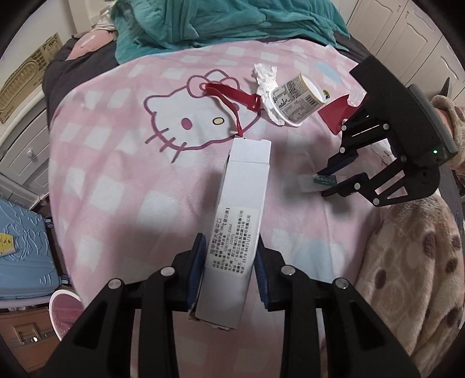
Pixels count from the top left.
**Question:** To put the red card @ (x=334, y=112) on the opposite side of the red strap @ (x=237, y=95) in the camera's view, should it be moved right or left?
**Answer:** left

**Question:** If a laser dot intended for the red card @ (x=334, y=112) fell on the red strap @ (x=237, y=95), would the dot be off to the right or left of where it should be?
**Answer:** left

